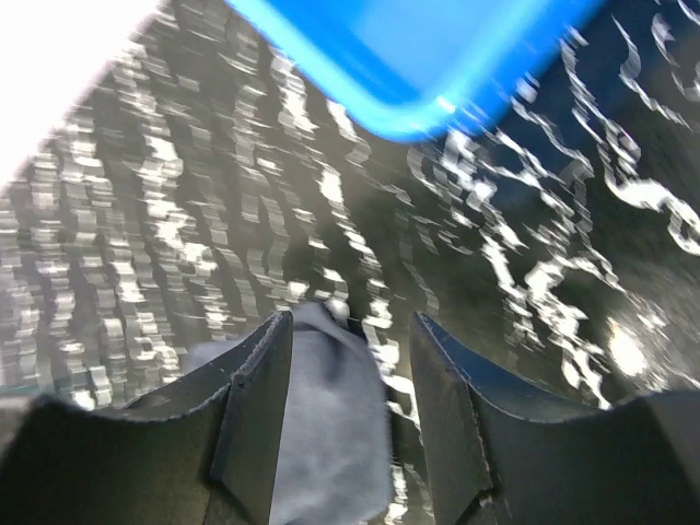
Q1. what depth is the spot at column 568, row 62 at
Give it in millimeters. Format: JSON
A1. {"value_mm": 301}

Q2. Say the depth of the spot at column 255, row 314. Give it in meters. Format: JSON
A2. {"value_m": 0.441}

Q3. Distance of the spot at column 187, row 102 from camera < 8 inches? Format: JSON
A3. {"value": false}

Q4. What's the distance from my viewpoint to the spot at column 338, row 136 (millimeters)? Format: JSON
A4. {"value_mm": 396}

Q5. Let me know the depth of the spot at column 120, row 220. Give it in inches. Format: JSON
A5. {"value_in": 22.2}

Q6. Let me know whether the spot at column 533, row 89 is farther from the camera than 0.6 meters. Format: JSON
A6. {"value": false}

